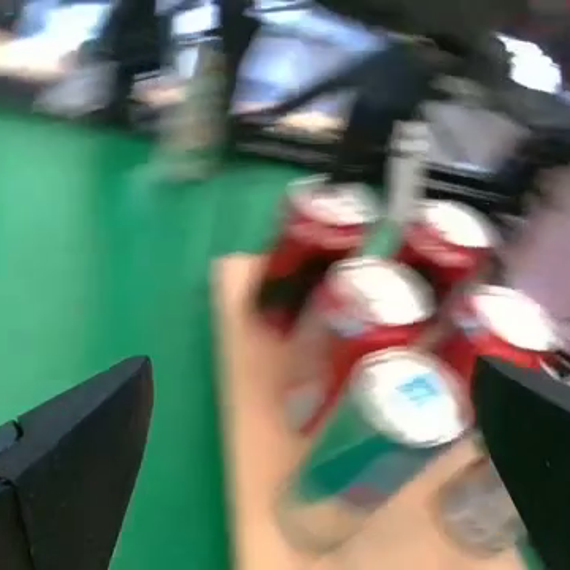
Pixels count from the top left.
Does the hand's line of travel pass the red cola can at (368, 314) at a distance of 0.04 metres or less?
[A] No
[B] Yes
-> [A]
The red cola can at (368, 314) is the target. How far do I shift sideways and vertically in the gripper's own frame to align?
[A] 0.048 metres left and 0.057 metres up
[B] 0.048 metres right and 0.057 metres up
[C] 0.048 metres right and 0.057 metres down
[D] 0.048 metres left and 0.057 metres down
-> [C]
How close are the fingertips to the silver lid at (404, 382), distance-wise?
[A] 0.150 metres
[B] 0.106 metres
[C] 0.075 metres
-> [A]
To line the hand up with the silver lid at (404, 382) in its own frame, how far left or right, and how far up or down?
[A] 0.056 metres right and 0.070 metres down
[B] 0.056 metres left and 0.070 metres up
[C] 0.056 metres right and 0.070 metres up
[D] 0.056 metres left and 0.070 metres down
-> [A]
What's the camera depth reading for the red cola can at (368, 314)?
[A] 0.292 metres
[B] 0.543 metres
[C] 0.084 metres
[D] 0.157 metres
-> [A]
